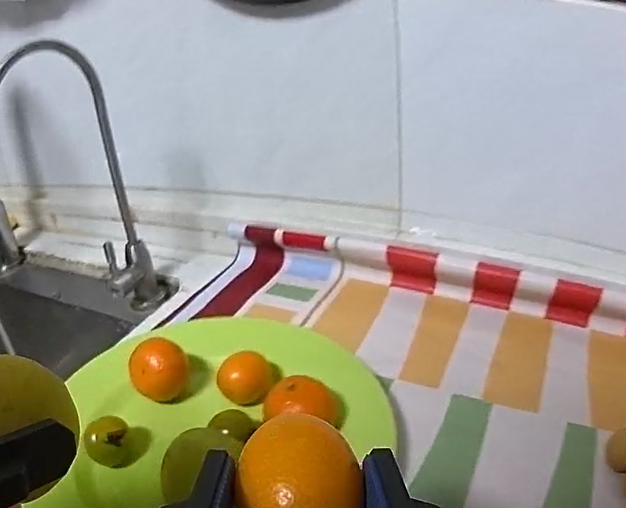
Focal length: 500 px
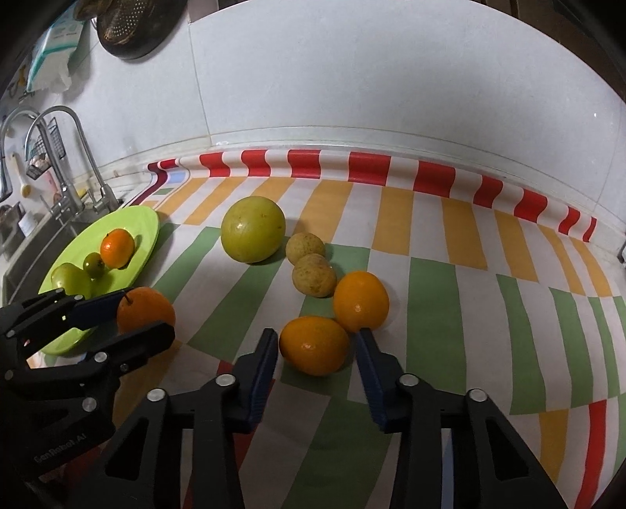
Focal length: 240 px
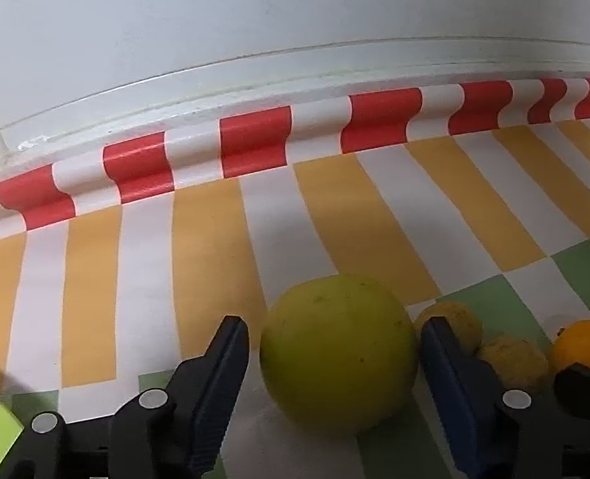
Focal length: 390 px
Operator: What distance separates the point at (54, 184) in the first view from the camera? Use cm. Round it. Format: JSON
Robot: {"answer_cm": 60}
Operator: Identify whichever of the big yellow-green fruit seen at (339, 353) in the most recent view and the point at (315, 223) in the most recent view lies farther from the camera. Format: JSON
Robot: {"answer": "point at (315, 223) in the most recent view"}
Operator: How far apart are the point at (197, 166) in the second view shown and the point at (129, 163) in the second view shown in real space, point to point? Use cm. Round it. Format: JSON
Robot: {"answer_cm": 22}
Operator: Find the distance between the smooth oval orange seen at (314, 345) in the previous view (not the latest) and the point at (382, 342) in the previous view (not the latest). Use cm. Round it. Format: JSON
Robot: {"answer_cm": 5}
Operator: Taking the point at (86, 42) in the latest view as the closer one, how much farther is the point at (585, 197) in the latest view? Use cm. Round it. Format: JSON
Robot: {"answer_cm": 3}
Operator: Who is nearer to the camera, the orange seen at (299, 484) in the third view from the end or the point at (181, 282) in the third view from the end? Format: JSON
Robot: {"answer": "orange seen at (299, 484) in the third view from the end"}
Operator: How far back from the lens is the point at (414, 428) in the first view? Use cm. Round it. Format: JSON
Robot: {"answer_cm": 28}
